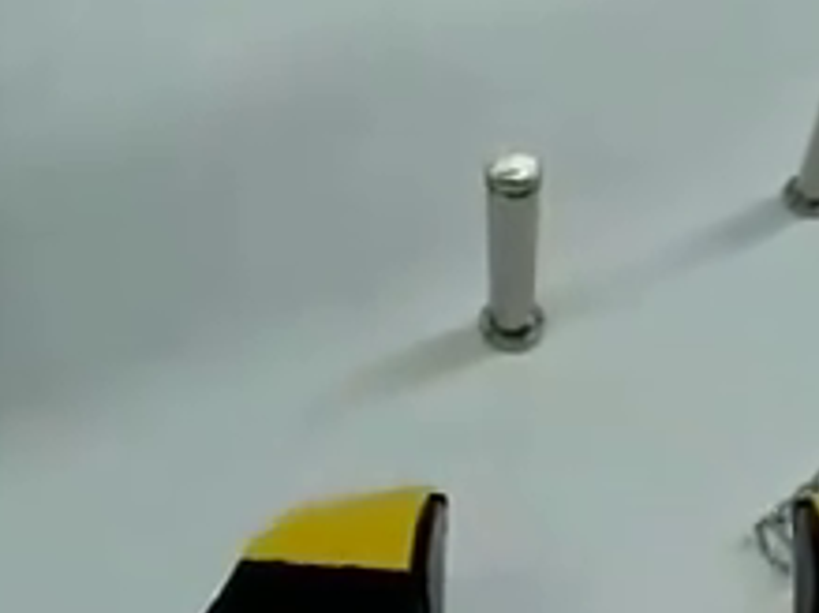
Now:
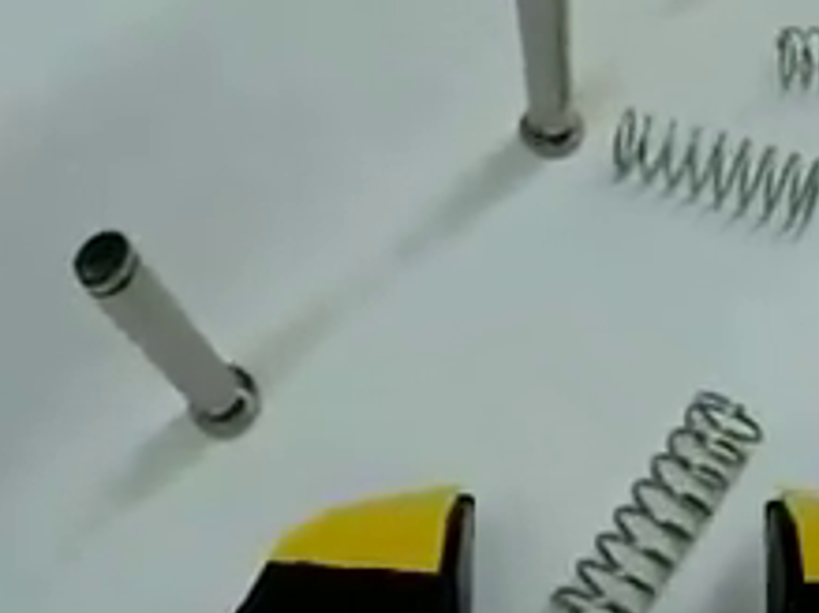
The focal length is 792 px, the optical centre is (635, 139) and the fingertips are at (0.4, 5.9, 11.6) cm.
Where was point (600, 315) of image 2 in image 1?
out of view
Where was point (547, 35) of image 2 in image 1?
out of view
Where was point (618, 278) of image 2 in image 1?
out of view
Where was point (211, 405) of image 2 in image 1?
[508, 321]
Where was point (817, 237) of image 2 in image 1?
out of view
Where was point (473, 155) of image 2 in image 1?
[739, 201]
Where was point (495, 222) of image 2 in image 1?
[751, 255]
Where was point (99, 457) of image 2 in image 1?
[377, 346]
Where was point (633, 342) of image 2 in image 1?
out of view
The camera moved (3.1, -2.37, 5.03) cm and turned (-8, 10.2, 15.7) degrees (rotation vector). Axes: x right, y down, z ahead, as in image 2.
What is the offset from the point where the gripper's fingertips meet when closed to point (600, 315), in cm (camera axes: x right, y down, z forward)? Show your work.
In image 1: out of view, so can't triangulate
Estimated depth ≈ 17.2 cm
Right of the camera = (x − centre x) × depth / focal length = (600 − 635) × 17.2 / 792 = -0.8 cm
Down from the camera = (y − centre y) × depth / focal length = (315 − 139) × 17.2 / 792 = 3.8 cm
Offset = (right, down, depth) − fingertips = (-0.8, 3.8, 17.2) − (0.4, 5.9, 11.6) = (-1.2, -2.1, 5.6) cm
Between the fingers? no
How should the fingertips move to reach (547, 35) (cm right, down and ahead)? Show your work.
In image 1: out of view, so can't triangulate
Estimated depth ≈ 17.6 cm
Right of the camera = (x − centre x) × depth / focal length = (547 − 635) × 17.6 / 792 = -2.0 cm
Down from the camera = (y − centre y) × depth / focal length = (35 − 139) × 17.6 / 792 = -2.3 cm
Offset = (right, down, depth) − fingertips = (-2.0, -2.3, 17.6) − (0.4, 5.9, 11.6) = (-2.4, -8.2, 6.0) cm
Between the fingers? no
